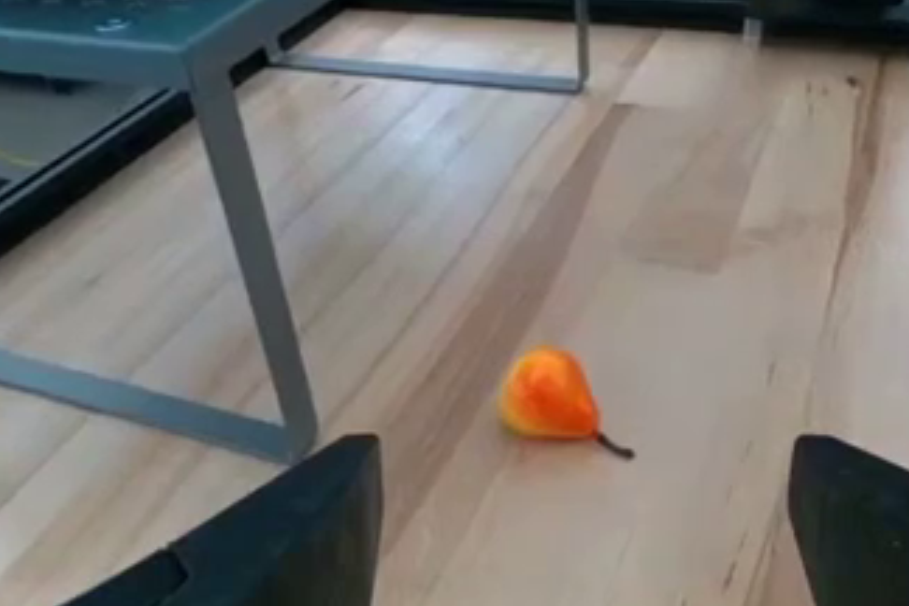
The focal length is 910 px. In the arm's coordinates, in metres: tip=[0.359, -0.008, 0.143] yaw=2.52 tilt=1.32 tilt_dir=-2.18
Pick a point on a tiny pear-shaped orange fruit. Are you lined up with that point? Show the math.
Tiny pear-shaped orange fruit: pixel (548, 411)
Spot straight below the gripper: below the image
Offset right in the image ≈ -0.003 m
Offset up in the image ≈ 0.160 m
Image right, in the arm's axes = (cos(yaw), sin(yaw)) = (cos(2.52), sin(2.52)) = (-0.813, 0.582)
Image up, in the arm's axes = (-sin(yaw), cos(yaw)) = (-0.582, -0.813)
Move = offset right × image right + offset up × image up = -0.003 × (-0.813, 0.582) + 0.160 × (-0.582, -0.813) = (-0.091, -0.132) m
Goal = tip + move = (0.359, -0.008) + (-0.091, -0.132) = (0.268, -0.140) m
Length of the move = √((-0.091)² + (-0.132)²) = 0.160 m
Lined up (within 0.02 m)? 0.160 ≥ 0.02, so no
